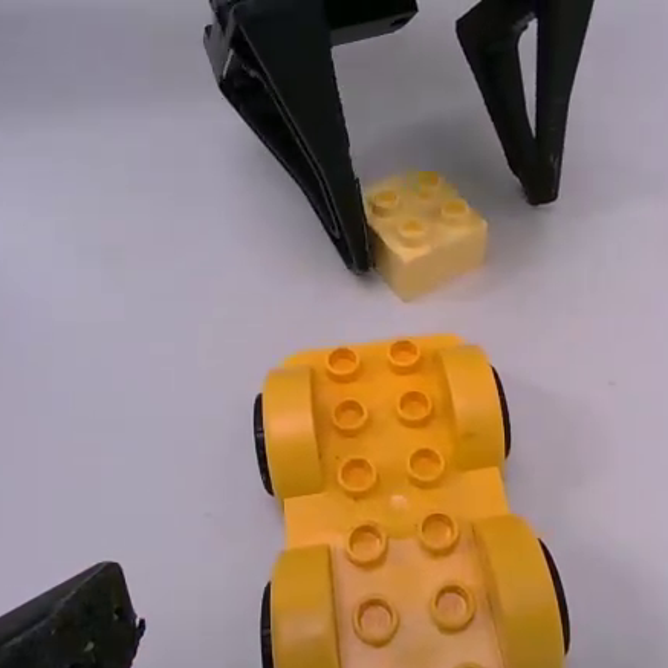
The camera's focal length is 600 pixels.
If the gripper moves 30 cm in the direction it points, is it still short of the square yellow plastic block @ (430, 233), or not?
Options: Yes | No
No
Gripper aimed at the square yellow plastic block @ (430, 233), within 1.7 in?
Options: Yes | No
Yes
